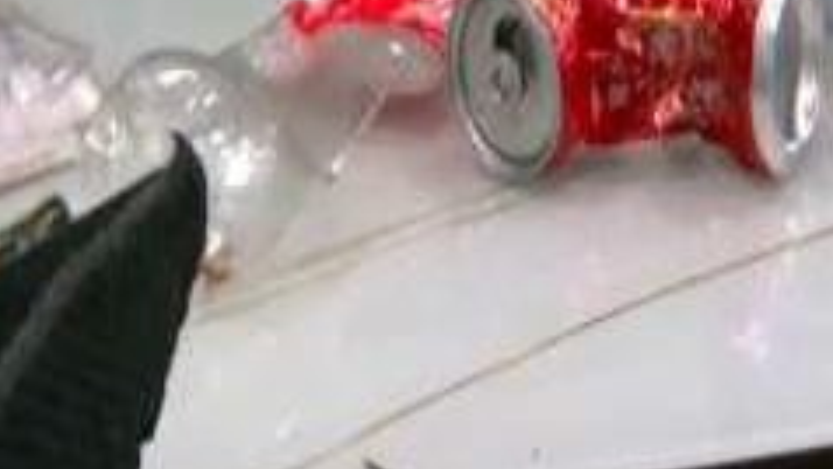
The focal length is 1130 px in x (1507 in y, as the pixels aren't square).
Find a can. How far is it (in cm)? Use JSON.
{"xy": [596, 54], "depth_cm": 39.3}
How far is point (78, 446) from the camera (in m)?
0.089
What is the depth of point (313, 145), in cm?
37.1
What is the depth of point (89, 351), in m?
0.090
